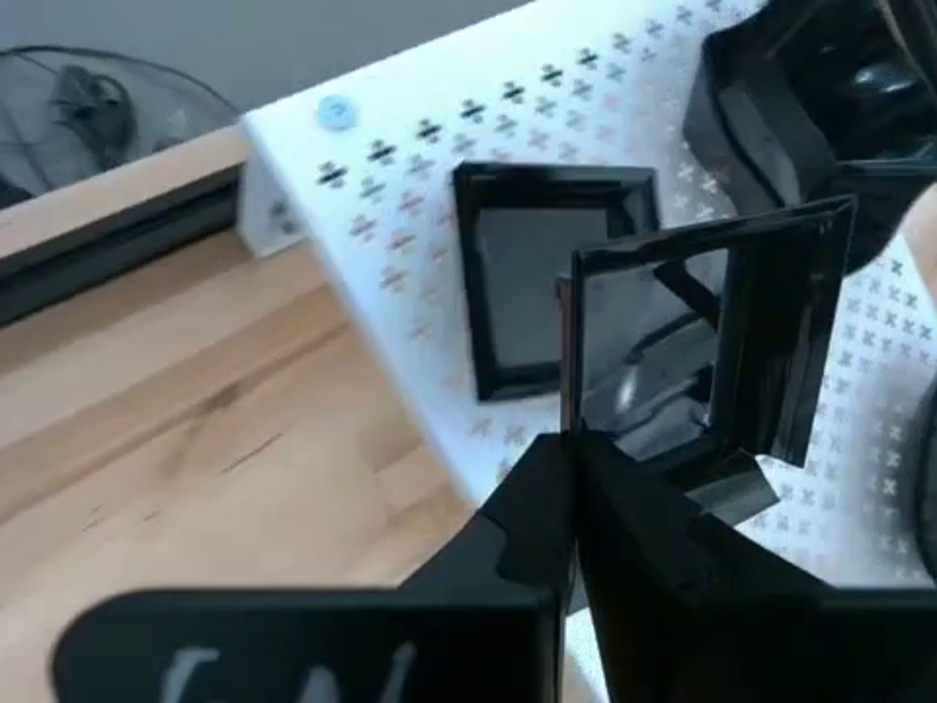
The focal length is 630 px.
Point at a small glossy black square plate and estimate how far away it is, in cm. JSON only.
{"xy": [699, 301], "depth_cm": 12.0}
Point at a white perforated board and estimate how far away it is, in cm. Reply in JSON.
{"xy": [553, 86], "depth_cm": 20.0}
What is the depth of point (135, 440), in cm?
26.3
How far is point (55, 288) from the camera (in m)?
0.246
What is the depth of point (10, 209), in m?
0.244
